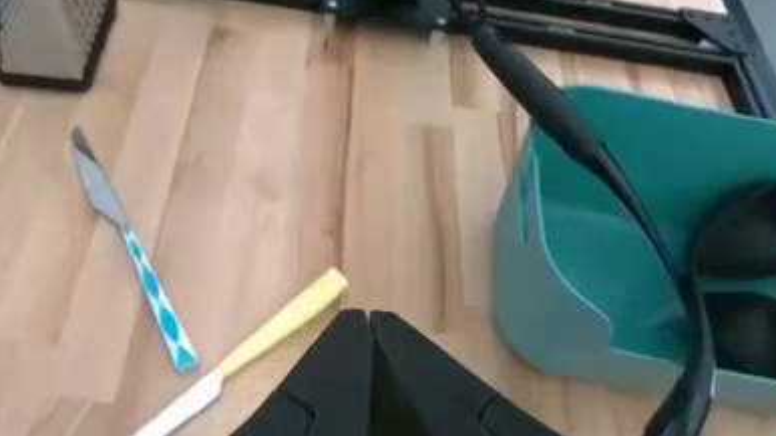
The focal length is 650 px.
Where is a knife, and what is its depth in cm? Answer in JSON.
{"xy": [103, 199], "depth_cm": 49.0}
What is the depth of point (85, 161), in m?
0.51
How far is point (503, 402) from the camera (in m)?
0.07
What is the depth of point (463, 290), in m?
0.49
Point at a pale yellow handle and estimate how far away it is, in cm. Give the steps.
Position in the image: (326, 290)
Edges: (224, 373), (342, 277)
Apparent size = √((342 − 224)² + (373 − 277)²) = 152 px
True size ≈ 10.7 cm
Depth = focal length × true size ÷ apparent size = 650 × 10.7 ÷ 152 = 45.8 cm
